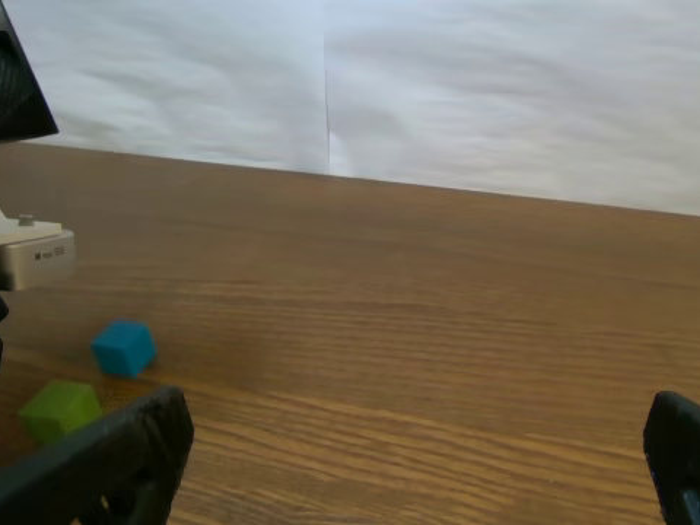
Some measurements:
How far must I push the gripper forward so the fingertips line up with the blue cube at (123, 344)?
Approximately 18.2 cm.
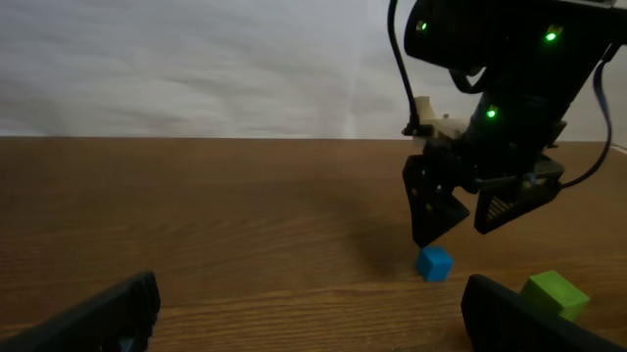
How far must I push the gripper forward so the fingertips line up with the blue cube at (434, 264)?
Approximately 19.7 cm.
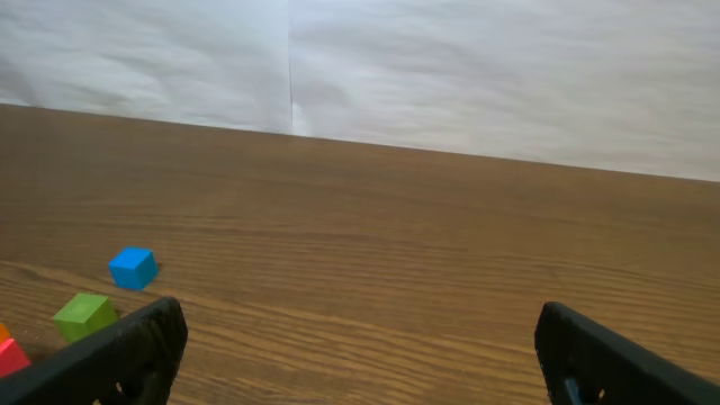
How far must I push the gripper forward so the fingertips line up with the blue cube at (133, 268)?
Approximately 17.9 cm.
